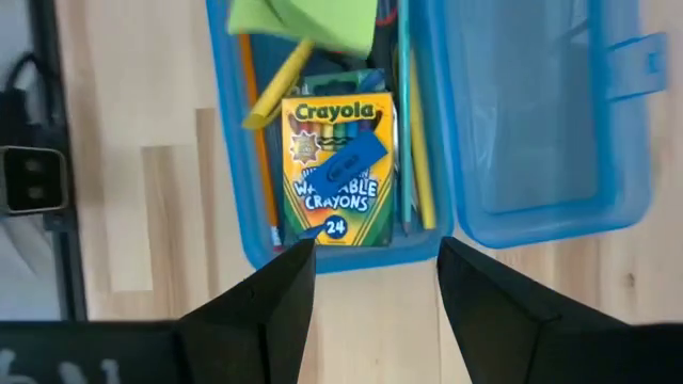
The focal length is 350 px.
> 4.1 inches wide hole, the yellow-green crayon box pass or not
Yes
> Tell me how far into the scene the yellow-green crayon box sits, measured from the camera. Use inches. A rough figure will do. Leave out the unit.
9
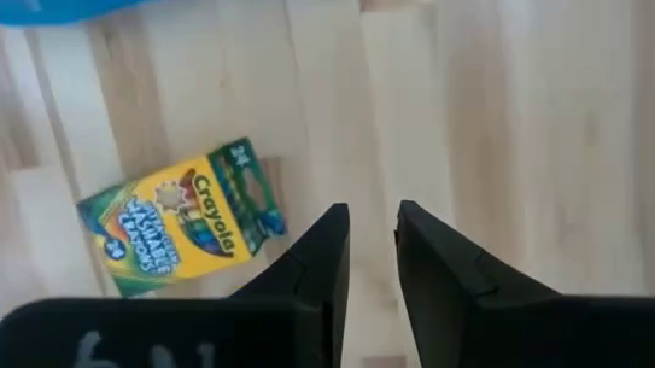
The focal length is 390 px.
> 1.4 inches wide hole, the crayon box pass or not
No
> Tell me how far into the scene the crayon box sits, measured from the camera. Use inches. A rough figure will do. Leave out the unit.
10
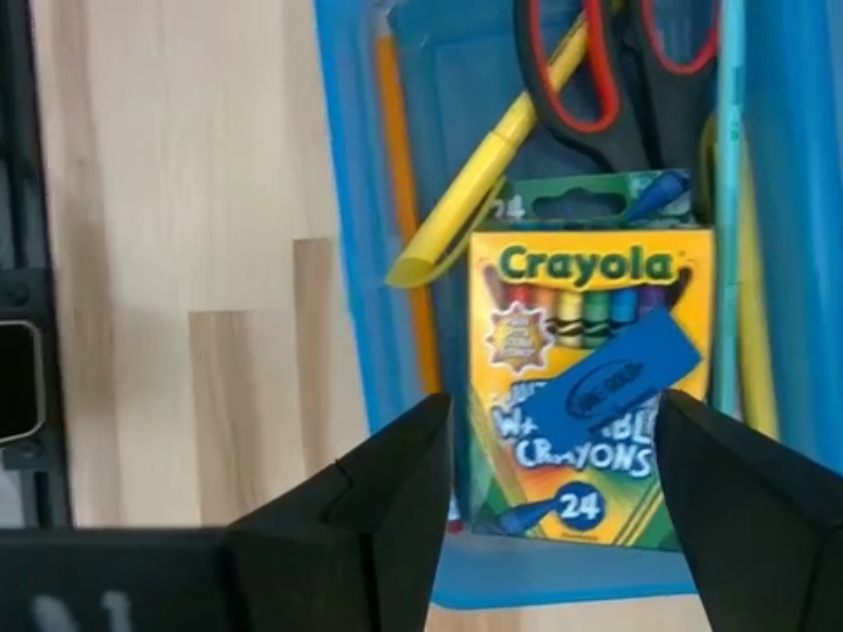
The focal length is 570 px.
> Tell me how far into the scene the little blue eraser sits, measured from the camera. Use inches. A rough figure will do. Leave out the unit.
6
